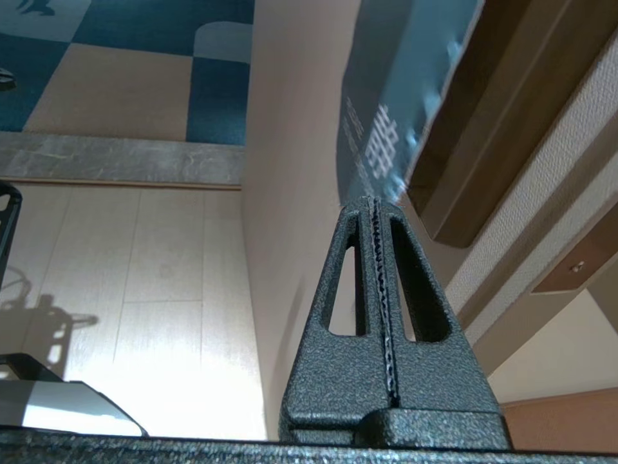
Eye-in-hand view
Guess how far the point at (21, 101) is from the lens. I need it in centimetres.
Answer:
154.9cm
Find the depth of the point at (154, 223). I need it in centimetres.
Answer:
128.5cm
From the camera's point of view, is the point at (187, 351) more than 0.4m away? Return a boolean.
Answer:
True
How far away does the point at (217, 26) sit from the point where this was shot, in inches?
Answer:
88.3in
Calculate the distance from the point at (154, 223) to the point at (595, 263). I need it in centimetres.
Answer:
125.8cm
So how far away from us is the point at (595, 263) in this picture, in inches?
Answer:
7.0in
